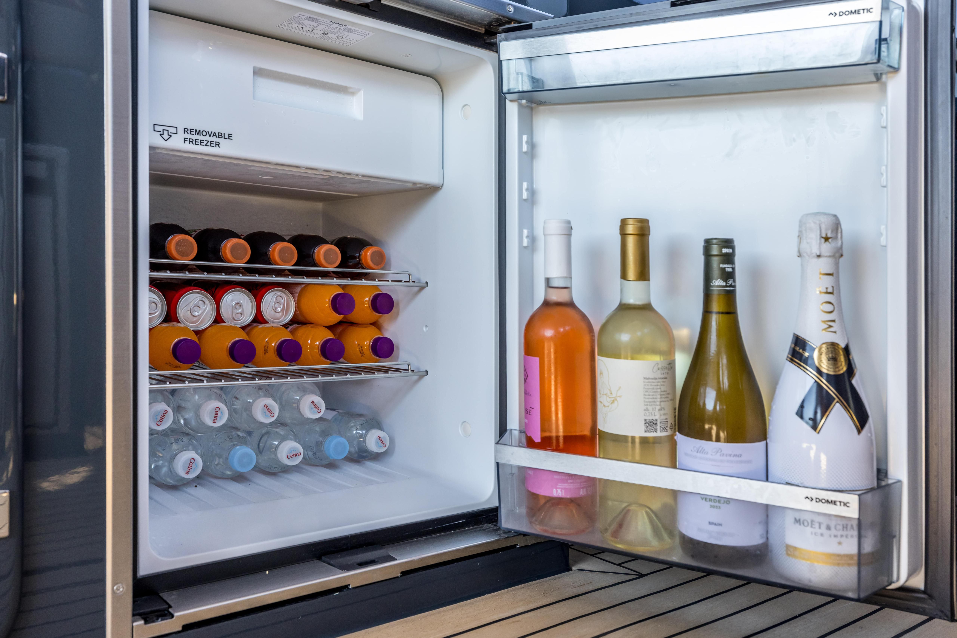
Query: How far is the white bottle cap at pixel (557, 248) from me, looking through this camera?
Result: 106.4 cm
Query: Which is nearer to the camera, would you say: the rosé wine bottle at pixel (559, 394) or the white wine bottle at pixel (819, 422)?
Result: The white wine bottle
Query: Give the depth of the green glass wine bottle at pixel (635, 403) relative to the camera.
Result: 100.6 cm
Query: Which of these is closer to the viewer: the spot at (95, 286) or the spot at (243, 142)?
Result: The spot at (95, 286)
Query: depth from camera for the spot at (586, 438)
Result: 108.3 cm
Query: Give the depth of the spot at (433, 9) relative to the camera.
Result: 112.4 cm
Query: What's the as-the-crow-flies distance from the green glass wine bottle at pixel (635, 403) to the white wine bottle at pixel (819, 422)?
Result: 17.1 cm
